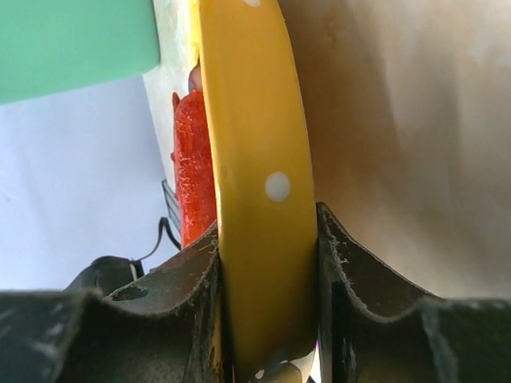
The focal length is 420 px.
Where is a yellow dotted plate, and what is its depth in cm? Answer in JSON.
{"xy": [261, 159], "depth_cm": 9.7}
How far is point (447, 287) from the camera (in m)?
0.123
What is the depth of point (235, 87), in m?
0.099
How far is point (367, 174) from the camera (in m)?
0.148
